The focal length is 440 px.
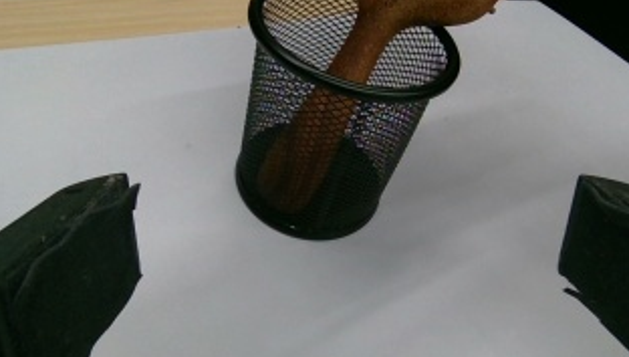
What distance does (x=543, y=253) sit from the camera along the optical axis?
0.257 m

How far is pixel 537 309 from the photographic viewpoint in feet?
0.752

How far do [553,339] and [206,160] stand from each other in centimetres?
20.7

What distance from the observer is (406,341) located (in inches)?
7.89

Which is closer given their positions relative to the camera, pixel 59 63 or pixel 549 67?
pixel 59 63

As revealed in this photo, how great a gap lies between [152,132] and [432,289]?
0.579ft

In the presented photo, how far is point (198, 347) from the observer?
17.8 centimetres

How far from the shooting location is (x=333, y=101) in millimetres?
162

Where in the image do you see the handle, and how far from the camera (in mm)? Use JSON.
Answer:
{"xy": [315, 134], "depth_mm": 177}

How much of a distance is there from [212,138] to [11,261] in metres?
0.204

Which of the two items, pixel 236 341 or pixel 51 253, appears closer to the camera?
pixel 51 253

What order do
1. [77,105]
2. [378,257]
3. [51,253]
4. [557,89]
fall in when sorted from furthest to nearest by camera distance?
[557,89] > [77,105] > [378,257] > [51,253]

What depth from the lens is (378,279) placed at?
219 mm

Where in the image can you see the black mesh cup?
[343, 107]

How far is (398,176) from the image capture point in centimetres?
27.2

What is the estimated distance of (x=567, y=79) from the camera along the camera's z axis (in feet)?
1.346

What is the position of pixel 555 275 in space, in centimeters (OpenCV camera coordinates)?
(13.9, 5.6, 24.7)

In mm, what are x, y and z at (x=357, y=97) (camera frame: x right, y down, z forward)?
(15, -28, 156)

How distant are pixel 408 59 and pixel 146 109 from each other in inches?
6.10
